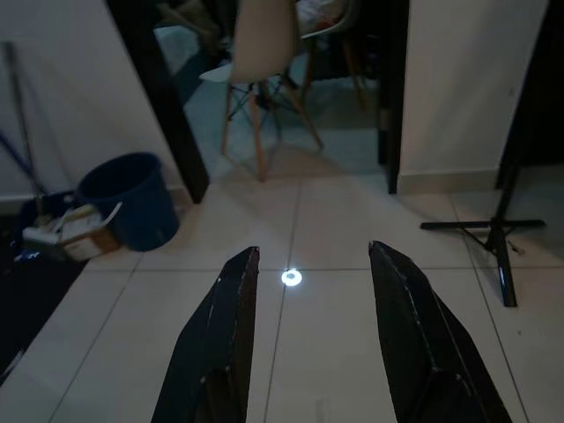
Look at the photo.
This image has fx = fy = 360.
the spot at pixel (107, 217) distance from lens = 111.5 cm
the spot at pixel (152, 80) distance from lens = 112.2 cm
the spot at pixel (406, 33) distance from lens = 93.5 cm
